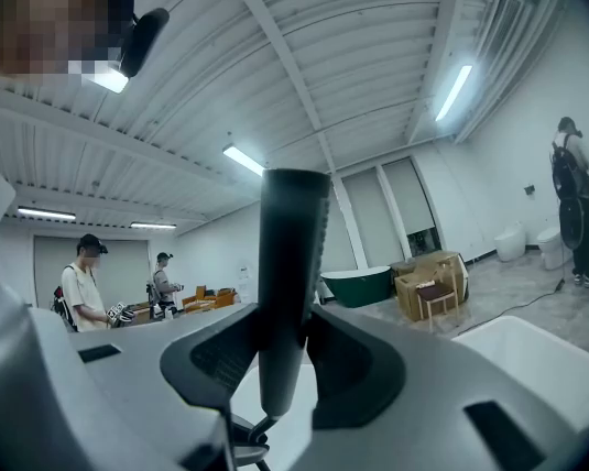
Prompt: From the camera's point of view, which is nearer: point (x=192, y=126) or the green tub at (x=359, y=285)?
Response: Point (x=192, y=126)

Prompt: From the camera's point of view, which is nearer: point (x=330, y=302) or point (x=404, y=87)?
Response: Point (x=404, y=87)

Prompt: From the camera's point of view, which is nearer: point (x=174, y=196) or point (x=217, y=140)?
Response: Point (x=217, y=140)

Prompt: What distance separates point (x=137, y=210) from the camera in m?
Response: 2.93 m

